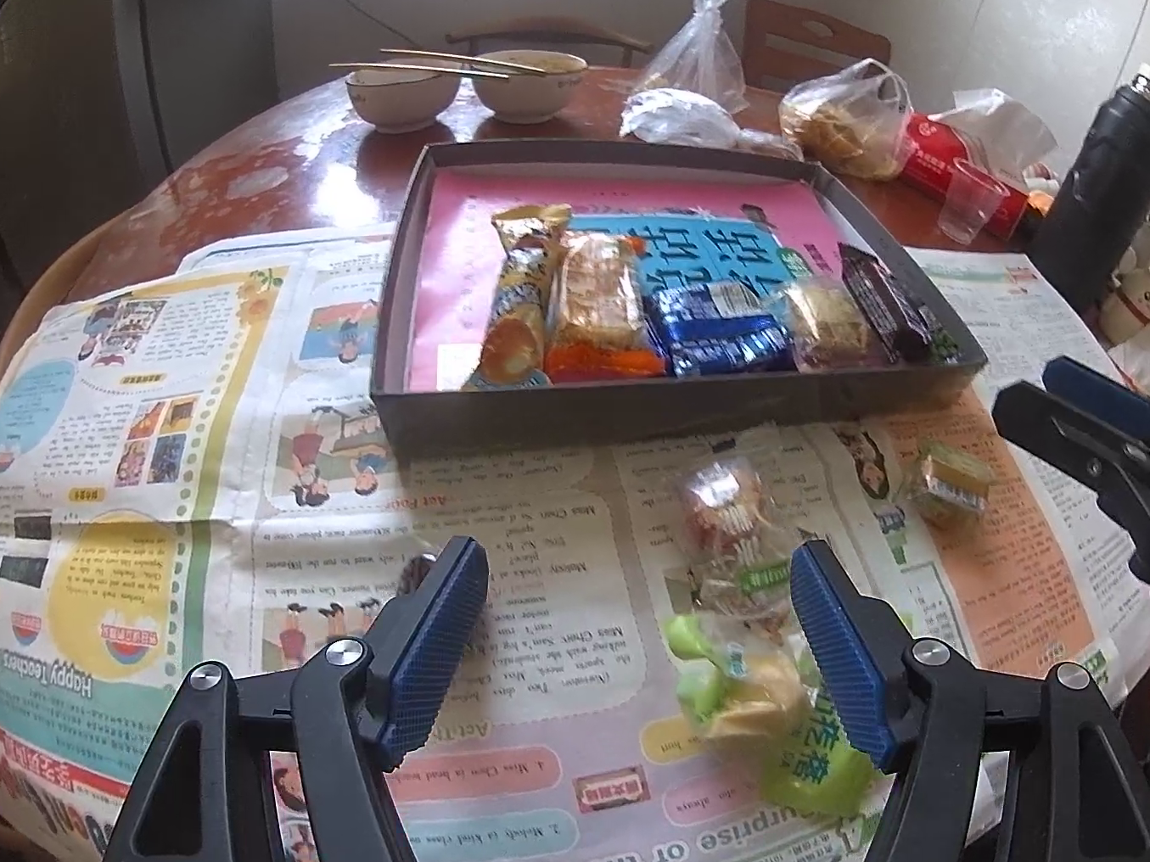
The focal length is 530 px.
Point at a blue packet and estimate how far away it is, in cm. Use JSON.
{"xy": [718, 328], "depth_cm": 22.9}
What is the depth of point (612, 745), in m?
0.143
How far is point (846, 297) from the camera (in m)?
0.254
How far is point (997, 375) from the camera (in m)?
0.311
